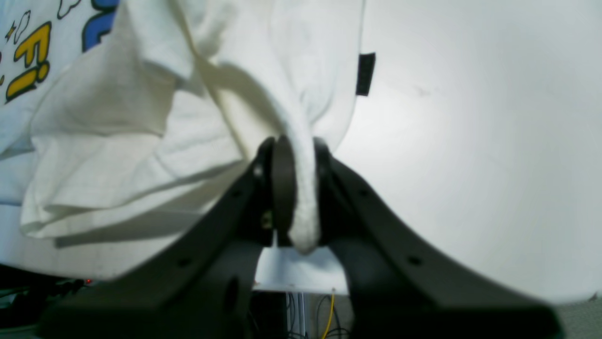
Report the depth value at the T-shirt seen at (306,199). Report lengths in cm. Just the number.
9.5
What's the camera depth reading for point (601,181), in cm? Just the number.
10.6
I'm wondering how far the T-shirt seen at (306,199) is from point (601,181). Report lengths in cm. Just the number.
12.5
